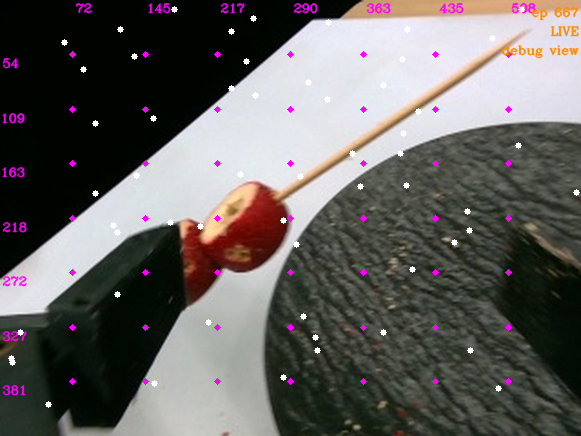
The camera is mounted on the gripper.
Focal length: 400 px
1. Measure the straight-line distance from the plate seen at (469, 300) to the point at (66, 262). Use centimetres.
38.7 cm
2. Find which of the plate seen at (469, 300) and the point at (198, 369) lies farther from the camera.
The point at (198, 369)
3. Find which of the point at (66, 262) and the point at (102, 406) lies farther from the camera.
The point at (66, 262)
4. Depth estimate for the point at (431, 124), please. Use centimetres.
28.0 cm
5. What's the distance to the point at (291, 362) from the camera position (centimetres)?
18.4 cm
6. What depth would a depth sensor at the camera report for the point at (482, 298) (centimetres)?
17.2 cm
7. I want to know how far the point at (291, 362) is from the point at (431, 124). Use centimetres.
19.4 cm
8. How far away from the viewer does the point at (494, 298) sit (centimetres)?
16.9 cm
